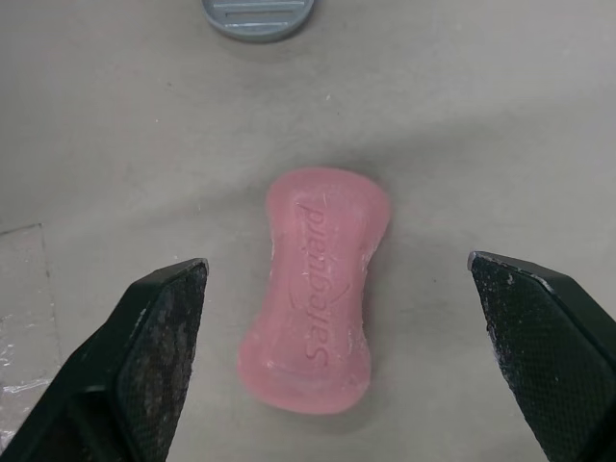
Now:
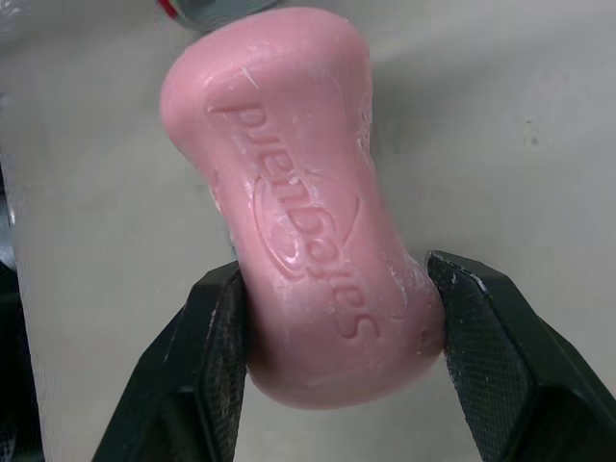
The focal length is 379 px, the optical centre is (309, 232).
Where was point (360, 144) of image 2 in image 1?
moved
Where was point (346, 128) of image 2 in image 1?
moved
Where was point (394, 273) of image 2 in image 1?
moved
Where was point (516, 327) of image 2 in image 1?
on the gripper
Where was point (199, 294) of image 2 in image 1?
on the gripper
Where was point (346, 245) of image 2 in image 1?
moved
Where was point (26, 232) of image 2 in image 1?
out of view
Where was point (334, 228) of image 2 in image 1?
moved
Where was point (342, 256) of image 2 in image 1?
moved
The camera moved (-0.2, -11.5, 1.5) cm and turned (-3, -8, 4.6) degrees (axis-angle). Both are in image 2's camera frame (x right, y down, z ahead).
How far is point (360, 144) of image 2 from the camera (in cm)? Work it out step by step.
Same point in image 1: it moved, so can't triangulate
Estimated depth ≈ 8.3 cm
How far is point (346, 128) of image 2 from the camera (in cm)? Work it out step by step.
Same point in image 1: it moved, so can't triangulate
Estimated depth ≈ 8.0 cm
